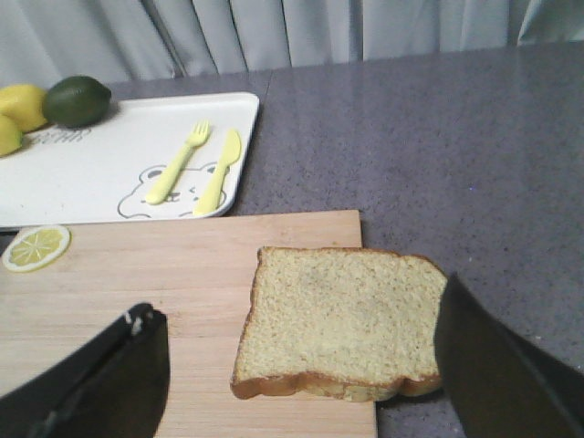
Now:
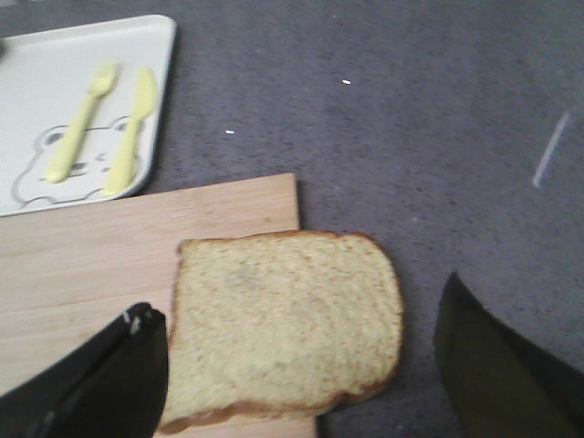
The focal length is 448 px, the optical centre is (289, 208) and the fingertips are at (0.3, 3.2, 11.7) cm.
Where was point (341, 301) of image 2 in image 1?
[402, 306]
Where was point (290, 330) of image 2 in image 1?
[355, 323]
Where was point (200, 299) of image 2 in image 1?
[276, 291]
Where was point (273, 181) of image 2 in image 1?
[340, 214]
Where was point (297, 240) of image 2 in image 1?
[362, 255]
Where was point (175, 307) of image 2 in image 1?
[254, 294]
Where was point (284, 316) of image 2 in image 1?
[350, 311]
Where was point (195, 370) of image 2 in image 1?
[269, 344]
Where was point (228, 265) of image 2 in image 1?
[301, 268]
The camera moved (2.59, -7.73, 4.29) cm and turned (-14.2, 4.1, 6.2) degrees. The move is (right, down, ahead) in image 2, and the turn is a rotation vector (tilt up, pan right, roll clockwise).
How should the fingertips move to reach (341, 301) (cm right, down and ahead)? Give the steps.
Same point in image 1: (402, 306)
Lens distortion: small
Corrected for the turn = (402, 306) rotated by (14.2, -4.1, -6.2) degrees = (370, 182)
Parallax in y = 182 - 301 = -119 px
Pixels from centre = 182 - 208 = -26 px
Depth = (focal length · move down - pixels from centre · move ahead) / parallax = (448 · (-7.73) - (-26) · 4.29) / (-119) = (-3463.04 - (-111.54)) / (-119) = -3351.5 / (-119) = 28.2 cm
Right of the camera = (x - centre x) · depth / focal length = (341 - 289) · 28.2 / 448 = 3.3 cm
Down from the camera = (y - centre y) · depth / focal length = (301 - 208) · 28.2 / 448 = 5.9 cm
From the fingertips = (right, down, depth) - fingertips = (3.3, 5.9, 28.2) - (0.3, 3.2, 11.7) = (3.0, 2.7, 16.5) cm
Between the fingers? no
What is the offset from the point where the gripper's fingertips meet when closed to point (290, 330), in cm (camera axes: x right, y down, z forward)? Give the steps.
Same point in image 1: (355, 323)
Lens distortion: small
Corrected for the turn = (355, 323) rotated by (14.2, -4.1, -6.2) degrees = (327, 204)
Parallax in y = 204 - 330 = -126 px
Pixels from centre = 204 - 208 = -4 px
Depth = (focal length · move down - pixels from centre · move ahead) / parallax = (448 · (-7.73) - (-4) · 4.29) / (-126) = (-3463.04 - (-17.16)) / (-126) = -3445.88 / (-126) = 27.3 cm
Right of the camera = (x - centre x) · depth / focal length = (290 - 289) · 27.3 / 448 = 0.1 cm
Down from the camera = (y - centre y) · depth / focal length = (330 - 208) · 27.3 / 448 = 7.4 cm
From the fingertips = (right, down, depth) - fingertips = (0.1, 7.4, 27.3) - (0.3, 3.2, 11.7) = (-0.2, 4.2, 15.6) cm
Between the fingers? no
